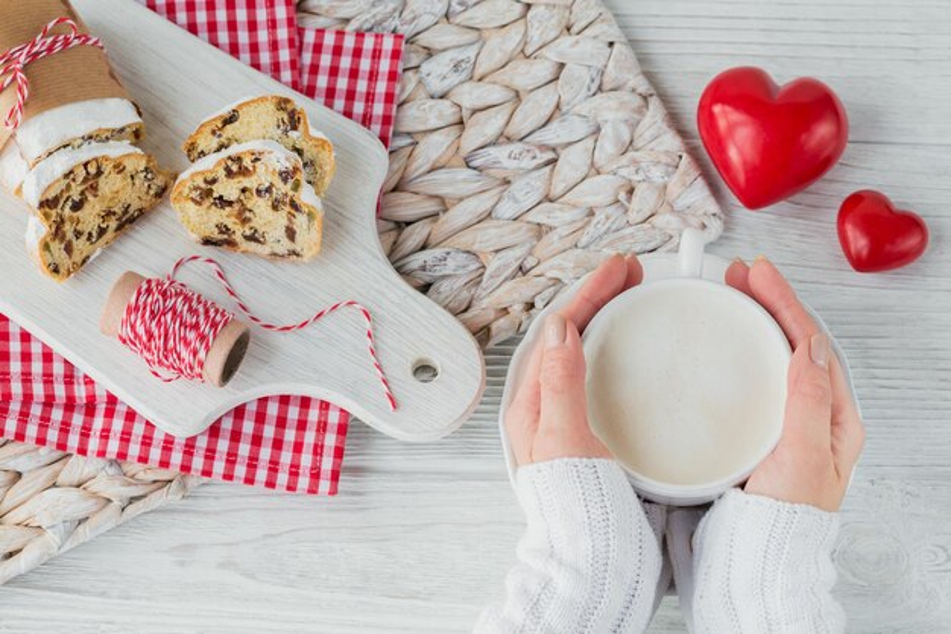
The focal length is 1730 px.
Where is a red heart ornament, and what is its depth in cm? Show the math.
Position in the image: (770, 133)
Edges: (698, 117), (843, 149)
Size in pixels = √((843 − 698)² + (149 − 117)²) = 148 px
Actual size ≈ 7.8 cm
Distance from the camera = focal length × actual size / size in pixels = 1730 × 7.8 / 148 = 91.2 cm
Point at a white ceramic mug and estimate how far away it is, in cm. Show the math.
Position in the image: (699, 388)
Edges: (684, 233), (696, 504)
Size in pixels = √((696 − 684)² + (504 − 233)²) = 271 px
Actual size ≈ 13.3 cm
Distance from the camera = focal length × actual size / size in pixels = 1730 × 13.3 / 271 = 84.9 cm
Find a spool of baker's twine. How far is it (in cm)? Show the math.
Position in the image: (198, 326)
Edges: (104, 313), (377, 356)
Size in pixels = √((377 − 104)² + (356 − 313)²) = 276 px
Actual size ≈ 13.9 cm
Distance from the camera = focal length × actual size / size in pixels = 1730 × 13.9 / 276 = 87.1 cm
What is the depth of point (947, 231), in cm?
93.3
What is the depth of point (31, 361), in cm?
91.4
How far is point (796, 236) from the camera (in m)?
0.936
